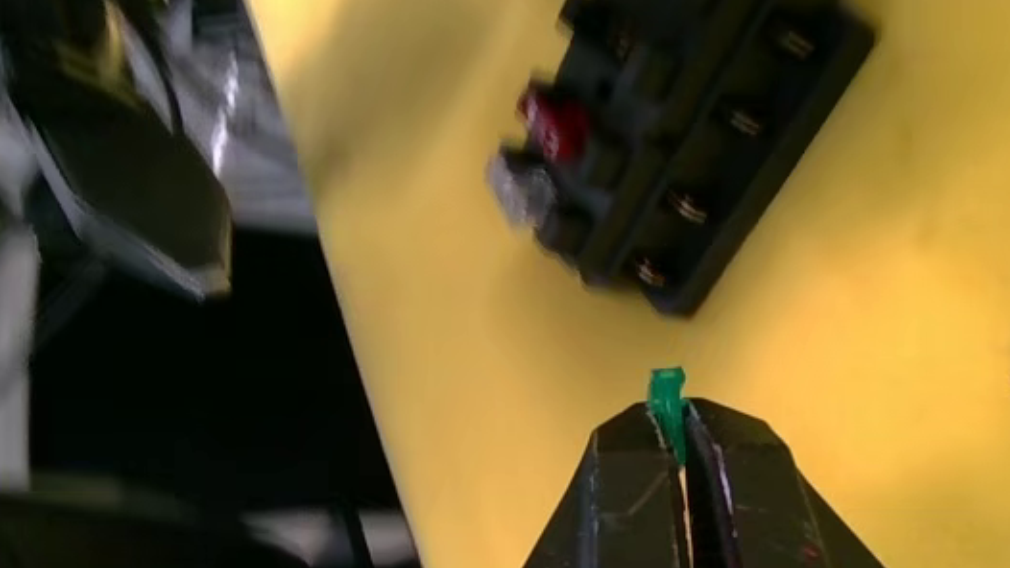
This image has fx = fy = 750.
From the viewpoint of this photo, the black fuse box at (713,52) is 12.8 cm away.
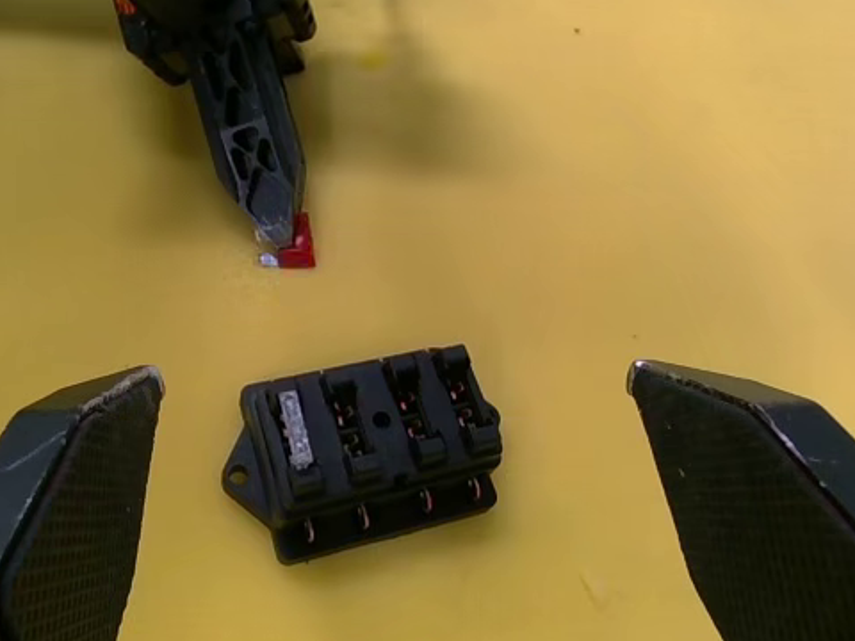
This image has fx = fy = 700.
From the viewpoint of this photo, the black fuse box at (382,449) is 17.9 cm away.
